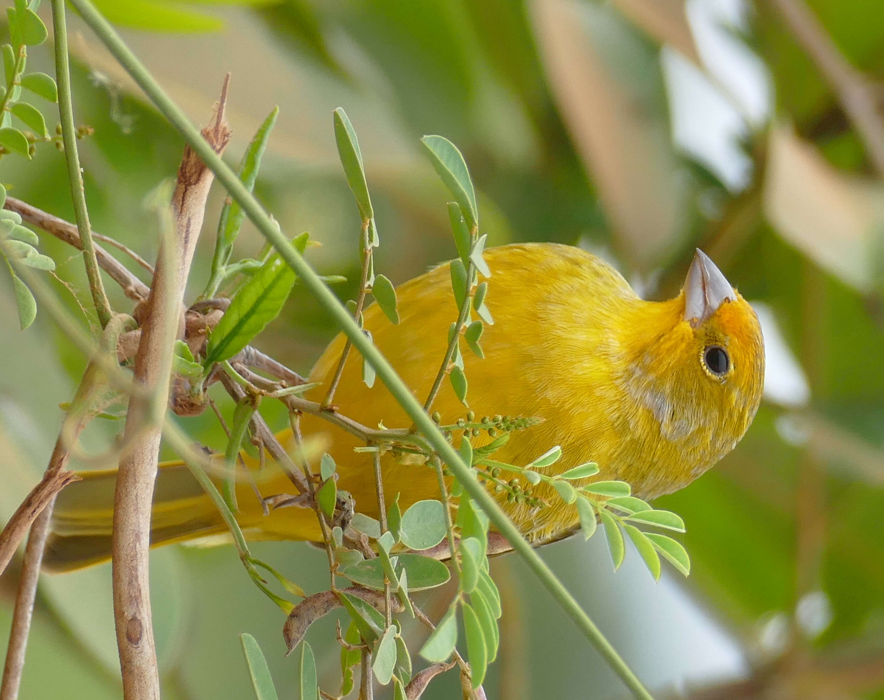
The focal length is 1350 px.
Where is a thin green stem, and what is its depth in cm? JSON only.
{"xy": [357, 313], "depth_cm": 25.5}
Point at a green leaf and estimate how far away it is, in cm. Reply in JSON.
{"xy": [248, 179], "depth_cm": 26.2}
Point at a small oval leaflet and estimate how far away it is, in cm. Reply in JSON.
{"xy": [405, 561], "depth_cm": 26.2}
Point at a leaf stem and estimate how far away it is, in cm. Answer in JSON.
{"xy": [357, 339], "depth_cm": 20.7}
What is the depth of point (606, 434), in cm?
39.1
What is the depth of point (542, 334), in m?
0.390
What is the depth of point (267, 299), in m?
0.255
